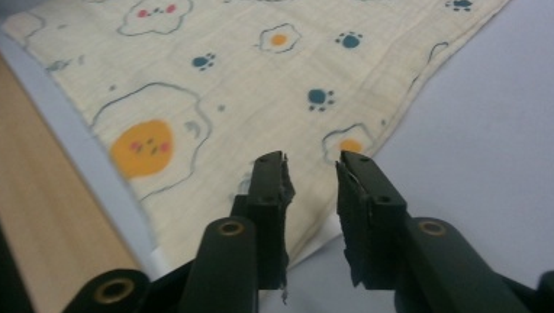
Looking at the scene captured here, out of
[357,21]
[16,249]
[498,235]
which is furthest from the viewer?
[357,21]

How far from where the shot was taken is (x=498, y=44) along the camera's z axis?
7.14 inches

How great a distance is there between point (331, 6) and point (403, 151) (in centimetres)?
12.5

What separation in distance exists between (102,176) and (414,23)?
207 mm

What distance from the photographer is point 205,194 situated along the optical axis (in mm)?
154

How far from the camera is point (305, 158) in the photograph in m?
0.16

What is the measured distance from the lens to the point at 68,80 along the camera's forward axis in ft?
0.70

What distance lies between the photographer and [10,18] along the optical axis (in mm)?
266

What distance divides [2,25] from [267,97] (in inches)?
9.57

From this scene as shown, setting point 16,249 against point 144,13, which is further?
point 144,13

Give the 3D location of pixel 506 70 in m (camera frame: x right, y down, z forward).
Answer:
(0.127, -0.048, 0.170)

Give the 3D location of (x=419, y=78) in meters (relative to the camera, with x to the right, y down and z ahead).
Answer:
(0.080, -0.044, 0.175)

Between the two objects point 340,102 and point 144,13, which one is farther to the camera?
point 144,13

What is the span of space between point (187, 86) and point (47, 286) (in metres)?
0.12

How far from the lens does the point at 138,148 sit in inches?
6.88

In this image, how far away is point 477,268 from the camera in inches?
2.20

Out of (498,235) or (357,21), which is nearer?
(498,235)

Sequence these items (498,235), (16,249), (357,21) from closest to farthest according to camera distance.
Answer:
(498,235)
(16,249)
(357,21)

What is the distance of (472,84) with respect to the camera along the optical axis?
0.17 metres

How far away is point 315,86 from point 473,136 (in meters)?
0.09

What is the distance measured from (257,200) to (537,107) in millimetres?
162

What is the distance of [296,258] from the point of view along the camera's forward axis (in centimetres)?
13.3

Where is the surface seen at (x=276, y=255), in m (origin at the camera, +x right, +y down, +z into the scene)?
(0.000, 0.024, 0.075)
